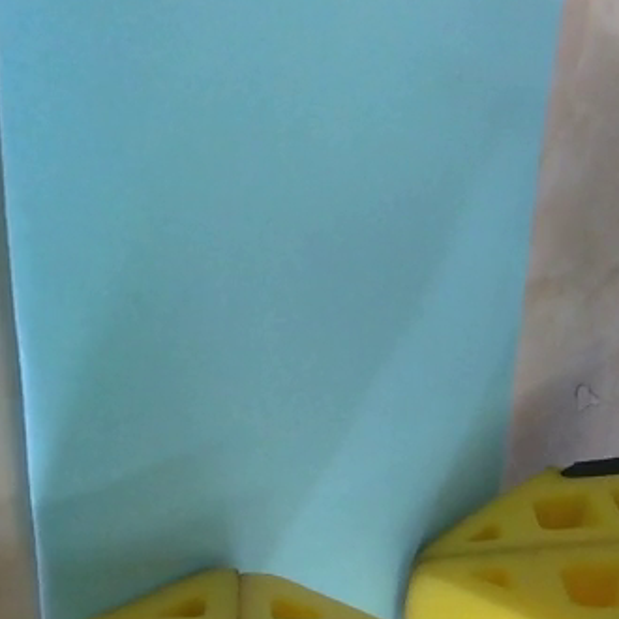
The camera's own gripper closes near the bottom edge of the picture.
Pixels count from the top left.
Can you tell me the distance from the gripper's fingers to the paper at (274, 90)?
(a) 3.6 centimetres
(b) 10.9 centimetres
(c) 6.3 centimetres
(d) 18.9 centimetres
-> (c) 6.3 centimetres
